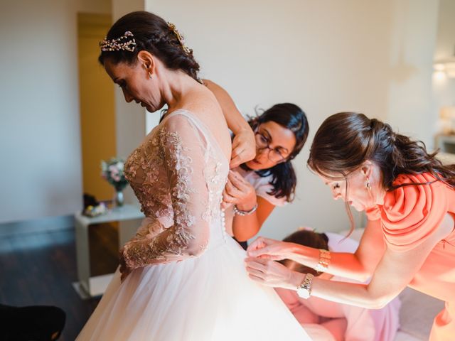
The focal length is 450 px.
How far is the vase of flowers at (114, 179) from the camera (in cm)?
325.6
